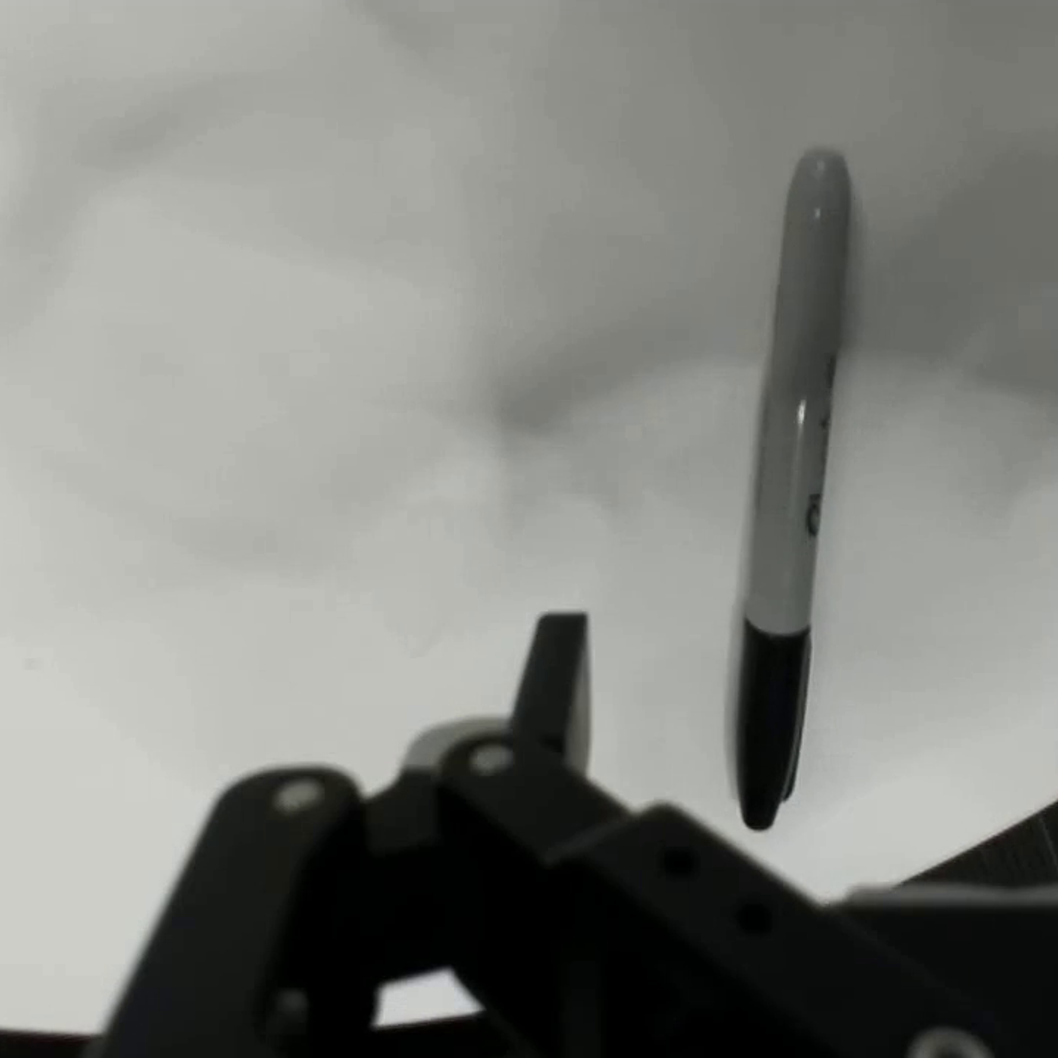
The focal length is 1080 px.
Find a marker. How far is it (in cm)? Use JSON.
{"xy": [813, 274], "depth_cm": 18.5}
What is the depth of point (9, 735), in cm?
22.1
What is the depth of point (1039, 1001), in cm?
8.4
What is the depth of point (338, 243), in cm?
18.1
